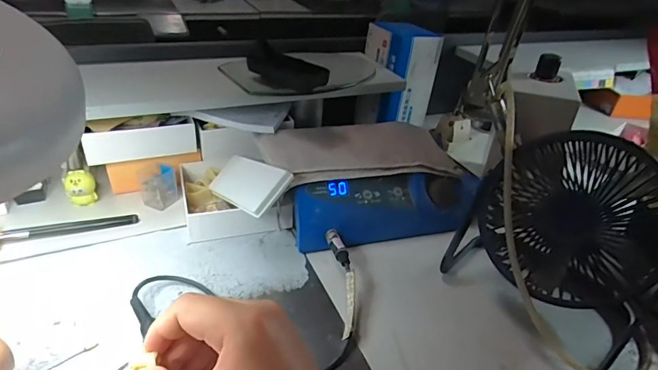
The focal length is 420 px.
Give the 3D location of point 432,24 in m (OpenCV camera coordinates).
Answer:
(0.413, -0.640, 1.678)

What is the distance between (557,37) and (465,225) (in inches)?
27.34

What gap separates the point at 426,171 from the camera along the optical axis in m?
0.535

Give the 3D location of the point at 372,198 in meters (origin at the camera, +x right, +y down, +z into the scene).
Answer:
(0.052, 0.017, 0.508)

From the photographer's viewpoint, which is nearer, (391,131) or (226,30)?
(391,131)

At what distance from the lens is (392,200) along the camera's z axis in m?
0.516

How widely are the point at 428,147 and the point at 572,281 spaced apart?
0.789 ft

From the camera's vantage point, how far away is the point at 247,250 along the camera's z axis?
0.492 metres

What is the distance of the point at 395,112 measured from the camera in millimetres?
705

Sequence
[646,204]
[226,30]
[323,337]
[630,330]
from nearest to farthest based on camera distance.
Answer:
[323,337], [630,330], [646,204], [226,30]

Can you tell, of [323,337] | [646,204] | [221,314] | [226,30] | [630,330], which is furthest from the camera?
[226,30]

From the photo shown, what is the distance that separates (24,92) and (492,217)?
17.19 inches

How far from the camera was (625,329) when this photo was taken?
17.29 inches

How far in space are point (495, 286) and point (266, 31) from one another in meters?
1.408

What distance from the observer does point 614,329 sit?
1.448 feet

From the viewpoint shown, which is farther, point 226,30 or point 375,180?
point 226,30

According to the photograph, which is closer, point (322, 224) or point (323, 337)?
point (323, 337)

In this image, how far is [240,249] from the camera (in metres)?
0.492

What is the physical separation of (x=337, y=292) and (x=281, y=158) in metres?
0.170

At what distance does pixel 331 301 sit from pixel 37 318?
0.913 feet

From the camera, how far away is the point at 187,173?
1.898ft

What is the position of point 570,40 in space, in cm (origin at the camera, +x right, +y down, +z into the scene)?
(51.3, -30.6, 89.5)

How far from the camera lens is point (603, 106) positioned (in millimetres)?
950
